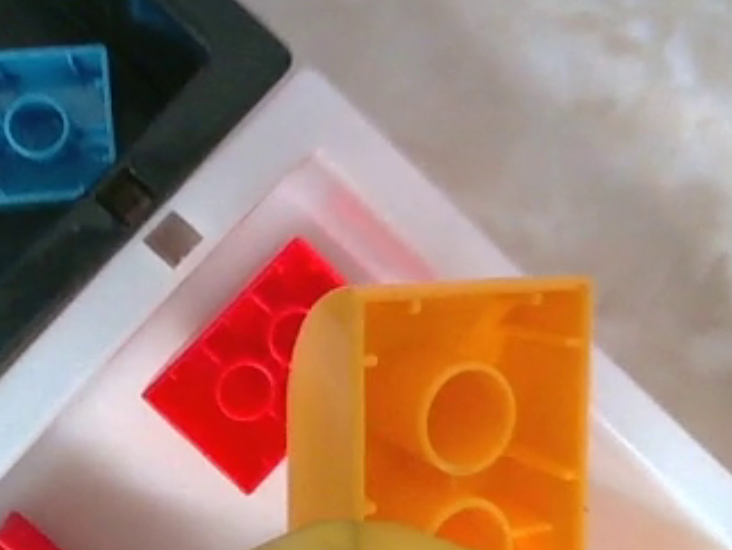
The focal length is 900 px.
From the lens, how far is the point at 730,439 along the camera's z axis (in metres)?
0.24

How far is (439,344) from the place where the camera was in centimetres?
11.3

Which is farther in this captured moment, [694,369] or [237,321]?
[694,369]

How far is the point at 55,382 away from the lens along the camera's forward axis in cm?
13.3

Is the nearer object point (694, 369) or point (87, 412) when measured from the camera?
point (87, 412)

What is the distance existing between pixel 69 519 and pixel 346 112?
0.395ft

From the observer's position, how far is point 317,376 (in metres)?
0.10

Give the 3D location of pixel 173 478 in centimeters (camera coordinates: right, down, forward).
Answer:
(-4.5, 4.7, 21.0)

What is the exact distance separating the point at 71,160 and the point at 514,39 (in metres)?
0.12

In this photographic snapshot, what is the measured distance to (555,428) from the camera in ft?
0.38

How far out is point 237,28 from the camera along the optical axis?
0.14 m

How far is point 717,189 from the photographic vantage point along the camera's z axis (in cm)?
24.2

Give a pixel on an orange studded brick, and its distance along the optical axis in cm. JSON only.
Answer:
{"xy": [451, 403], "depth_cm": 11.3}

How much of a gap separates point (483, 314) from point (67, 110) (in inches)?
4.47

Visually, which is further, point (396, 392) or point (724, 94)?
point (724, 94)

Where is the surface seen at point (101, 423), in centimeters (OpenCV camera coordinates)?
(-6.1, 3.4, 20.6)

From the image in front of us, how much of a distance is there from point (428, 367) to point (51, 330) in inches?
2.32

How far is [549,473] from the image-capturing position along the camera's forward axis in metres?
0.11

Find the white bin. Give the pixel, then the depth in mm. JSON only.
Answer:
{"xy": [621, 444], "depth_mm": 153}
